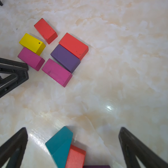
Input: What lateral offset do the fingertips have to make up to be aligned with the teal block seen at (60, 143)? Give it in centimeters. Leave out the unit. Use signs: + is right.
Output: -2.0
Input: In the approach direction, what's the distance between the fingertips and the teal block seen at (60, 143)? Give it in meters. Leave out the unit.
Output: 0.025
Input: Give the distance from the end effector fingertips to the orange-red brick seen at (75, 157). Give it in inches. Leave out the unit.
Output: 3.1
